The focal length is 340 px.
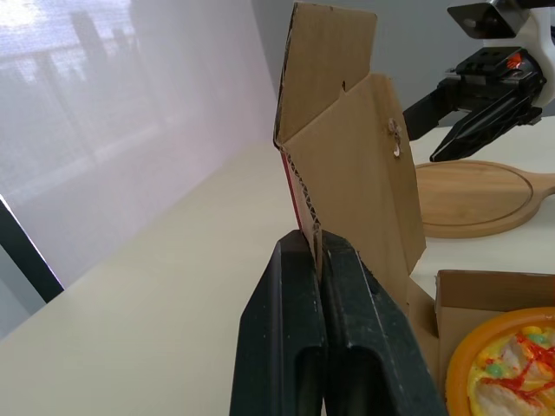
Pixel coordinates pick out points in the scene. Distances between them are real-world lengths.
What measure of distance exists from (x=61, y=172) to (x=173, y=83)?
0.322 metres

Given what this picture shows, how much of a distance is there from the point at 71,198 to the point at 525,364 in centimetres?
72.6

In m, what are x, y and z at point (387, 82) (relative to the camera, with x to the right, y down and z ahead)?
(0.065, -0.076, 0.206)

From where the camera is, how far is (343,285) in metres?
0.067

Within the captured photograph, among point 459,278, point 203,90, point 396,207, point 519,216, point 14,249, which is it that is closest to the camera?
point 396,207

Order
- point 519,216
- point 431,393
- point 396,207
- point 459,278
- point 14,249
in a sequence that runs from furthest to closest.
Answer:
point 14,249 > point 519,216 > point 459,278 > point 396,207 > point 431,393

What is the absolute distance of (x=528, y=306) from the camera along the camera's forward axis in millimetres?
266

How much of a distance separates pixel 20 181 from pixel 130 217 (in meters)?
0.219

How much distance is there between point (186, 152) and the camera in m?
0.846

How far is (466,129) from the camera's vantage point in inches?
9.47

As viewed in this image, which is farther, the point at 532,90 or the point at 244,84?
the point at 244,84

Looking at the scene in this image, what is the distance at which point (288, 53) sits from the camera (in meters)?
0.087

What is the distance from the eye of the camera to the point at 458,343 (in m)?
0.256

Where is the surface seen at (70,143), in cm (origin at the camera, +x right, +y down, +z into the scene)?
(-39.9, -12.5, 65.3)

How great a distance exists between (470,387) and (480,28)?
25.3 cm

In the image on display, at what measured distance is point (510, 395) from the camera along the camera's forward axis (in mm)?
210

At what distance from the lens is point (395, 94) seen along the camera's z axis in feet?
0.719

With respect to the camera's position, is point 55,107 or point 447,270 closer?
point 447,270

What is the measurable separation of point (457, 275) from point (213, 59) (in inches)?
31.53

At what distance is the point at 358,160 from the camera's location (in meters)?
0.167

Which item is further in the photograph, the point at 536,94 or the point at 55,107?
the point at 55,107

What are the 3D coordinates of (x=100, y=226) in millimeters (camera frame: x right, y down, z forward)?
(-373, 38, 713)

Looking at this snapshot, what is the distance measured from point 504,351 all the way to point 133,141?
0.744 m
